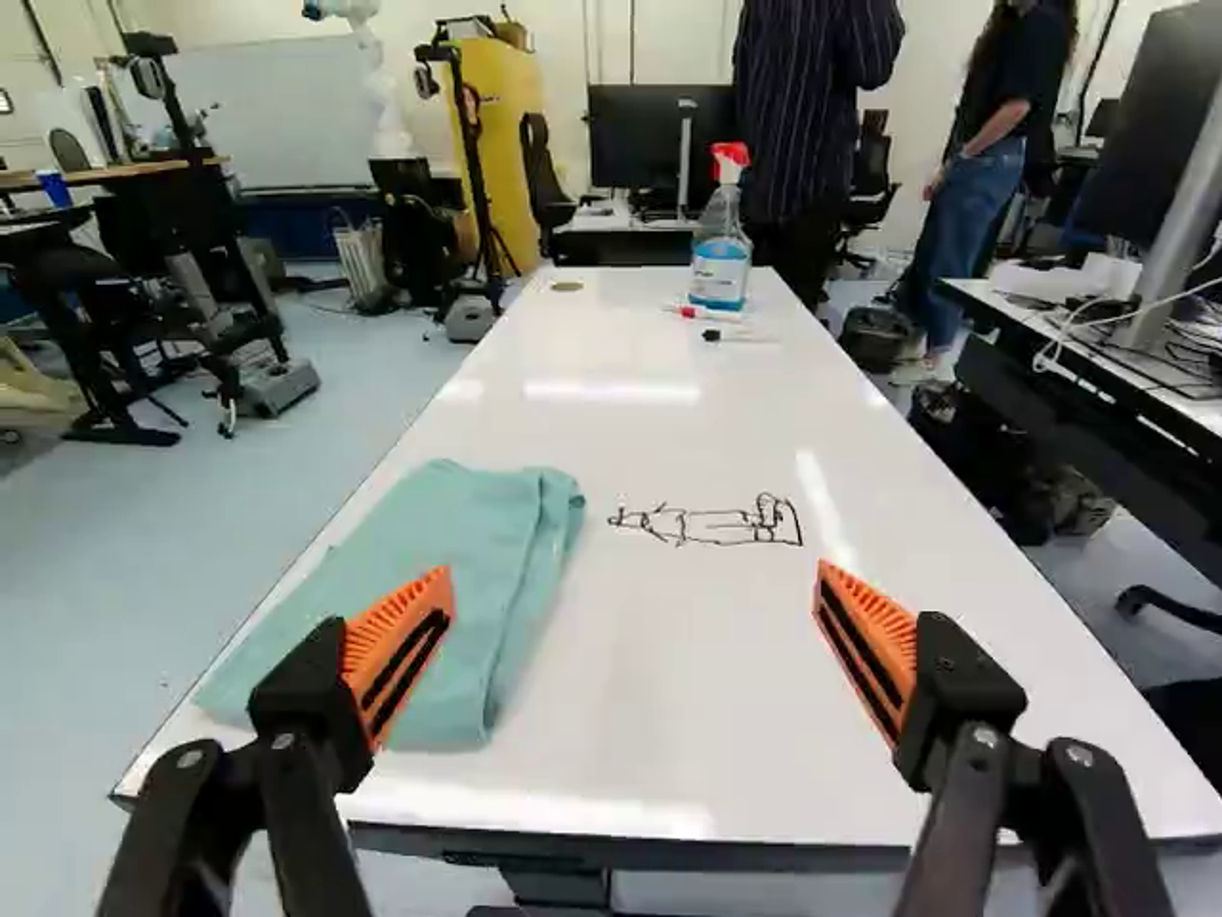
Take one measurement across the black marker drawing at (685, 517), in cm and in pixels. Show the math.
Real span ≈ 15.8 cm
Opposite edges: (611, 517), (799, 519)
Span in pixels = √((799 − 611)² + (519 − 517)²) = 188 px
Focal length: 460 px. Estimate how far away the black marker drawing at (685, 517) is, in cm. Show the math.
Depth = focal length × real span ÷ span in pixels = 460 × 15.8 ÷ 188 = 38.7 cm
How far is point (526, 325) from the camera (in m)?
0.77
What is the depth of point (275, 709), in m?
0.10
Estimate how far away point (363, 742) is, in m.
0.12
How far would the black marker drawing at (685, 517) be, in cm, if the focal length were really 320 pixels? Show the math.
Depth = focal length × real span ÷ span in pixels = 320 × 15.8 ÷ 188 = 26.9 cm
